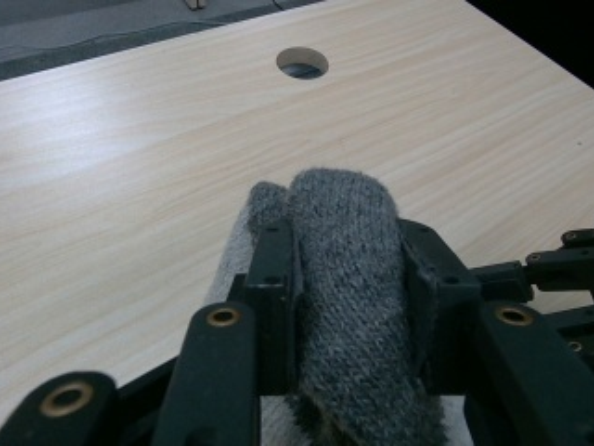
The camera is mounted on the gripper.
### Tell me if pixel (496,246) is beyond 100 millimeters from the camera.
Yep

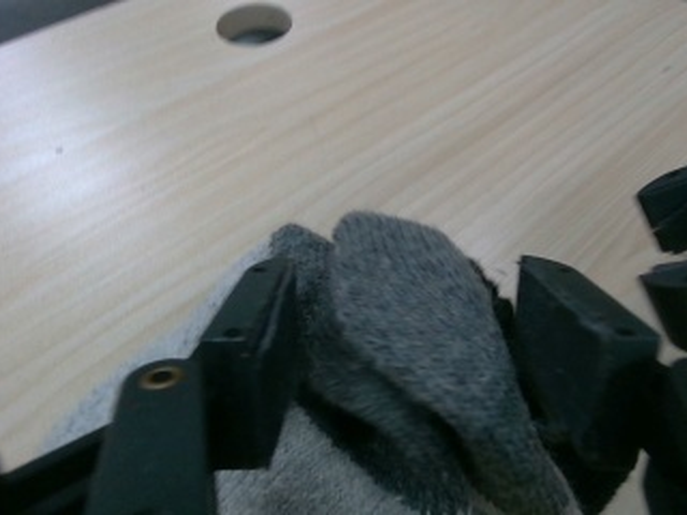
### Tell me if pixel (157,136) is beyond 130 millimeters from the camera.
Yep

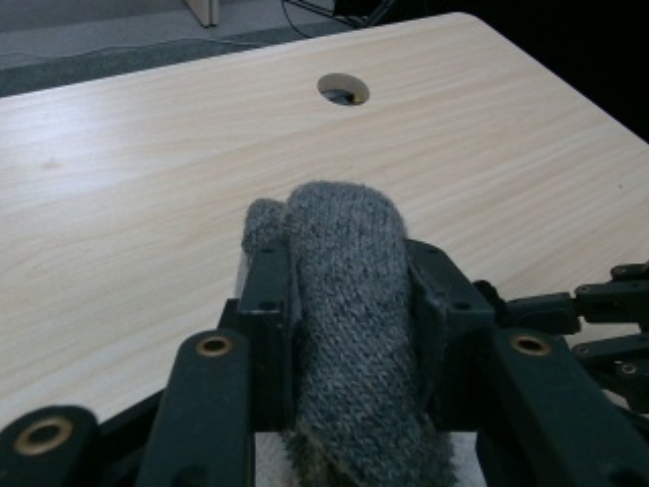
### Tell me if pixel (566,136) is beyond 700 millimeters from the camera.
Nope

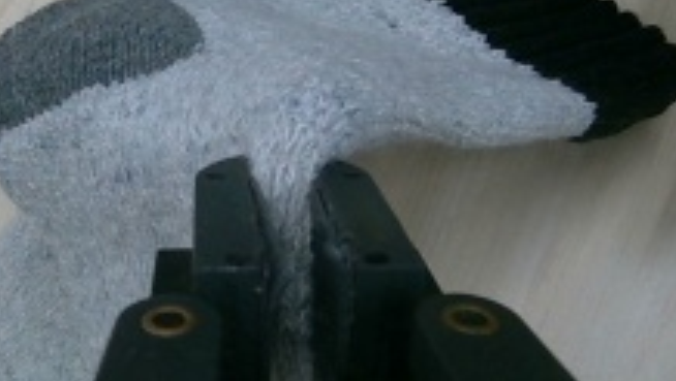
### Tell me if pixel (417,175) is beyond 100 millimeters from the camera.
Yep

